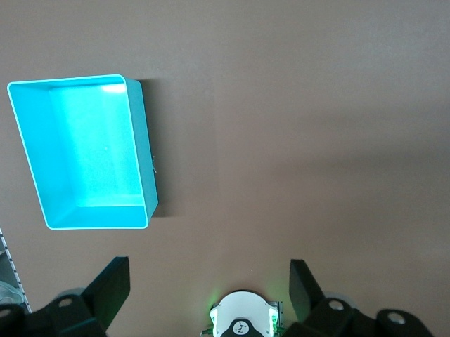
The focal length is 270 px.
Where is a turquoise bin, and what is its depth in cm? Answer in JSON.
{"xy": [81, 126], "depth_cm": 64.1}
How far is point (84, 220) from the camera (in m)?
0.640
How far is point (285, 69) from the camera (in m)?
0.571
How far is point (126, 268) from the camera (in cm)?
14.7
